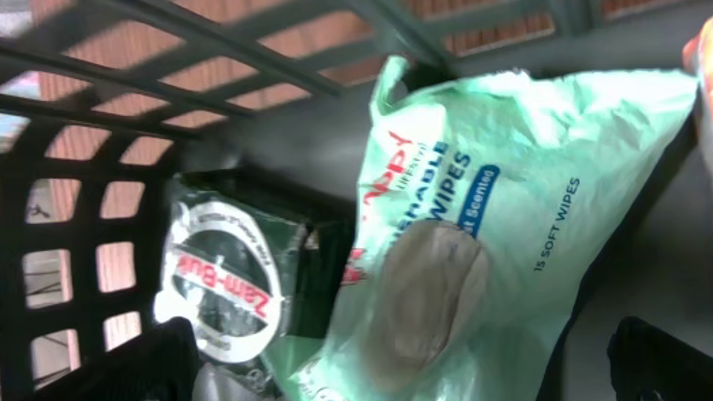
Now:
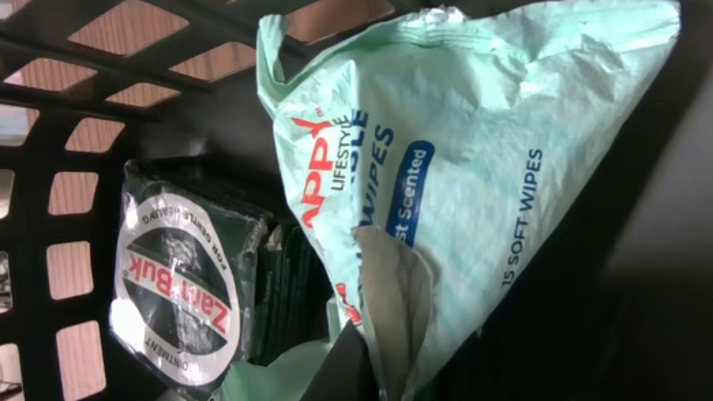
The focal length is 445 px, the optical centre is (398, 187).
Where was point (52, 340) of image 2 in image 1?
[101, 327]
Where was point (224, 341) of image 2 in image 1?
[264, 324]
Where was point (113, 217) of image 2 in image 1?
[160, 221]
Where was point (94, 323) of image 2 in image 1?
[136, 313]
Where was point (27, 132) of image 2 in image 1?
[97, 149]
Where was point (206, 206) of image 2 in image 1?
[252, 213]
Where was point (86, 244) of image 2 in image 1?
[130, 244]
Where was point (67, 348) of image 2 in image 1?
[112, 334]
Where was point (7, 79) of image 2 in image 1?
[93, 107]
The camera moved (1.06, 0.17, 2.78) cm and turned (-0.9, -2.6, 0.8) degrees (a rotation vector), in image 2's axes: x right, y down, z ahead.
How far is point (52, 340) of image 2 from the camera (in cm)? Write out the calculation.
Same point in image 1: (101, 327)
Lens distortion: small
Corrected for the turn = (101, 327) rotated by (0.9, 2.6, -0.8) degrees = (133, 319)
Parallax in x = 133 - 52 = 81 px
Pixels from centre = 133 - 398 = -265 px
Depth = (focal length * move right - pixels from centre * move ahead) / parallax = (445 * 1.06 - (-265) * 2.78) / 81 = (471.7 - (-736.7)) / 81 = 1208.4 / 81 = 14.9 cm
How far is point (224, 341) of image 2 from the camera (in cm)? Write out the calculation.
Same point in image 1: (264, 324)
Lens distortion: small
Corrected for the turn = (264, 324) rotated by (0.9, 2.6, -0.8) degrees = (288, 316)
Parallax in x = 288 - 224 = 64 px
Pixels from centre = 288 - 398 = -110 px
Depth = (focal length * move right - pixels from centre * move ahead) / parallax = (445 * 1.06 - (-110) * 2.78) / 64 = (471.7 - (-305.8)) / 64 = 777.5 / 64 = 12.1 cm
